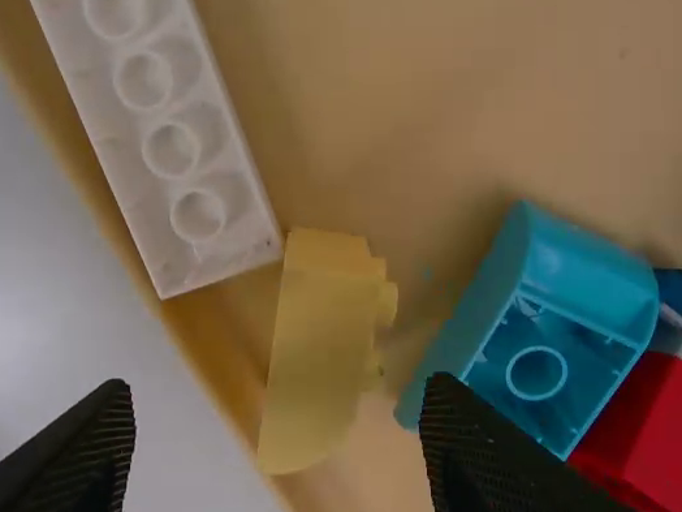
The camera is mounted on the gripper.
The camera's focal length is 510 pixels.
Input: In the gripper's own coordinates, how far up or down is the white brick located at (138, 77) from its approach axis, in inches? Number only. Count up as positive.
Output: 2.0
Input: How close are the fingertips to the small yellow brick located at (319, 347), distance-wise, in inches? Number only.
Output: 0.7
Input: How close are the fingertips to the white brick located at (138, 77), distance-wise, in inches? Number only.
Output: 3.0
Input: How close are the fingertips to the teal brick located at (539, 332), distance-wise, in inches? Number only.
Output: 2.4
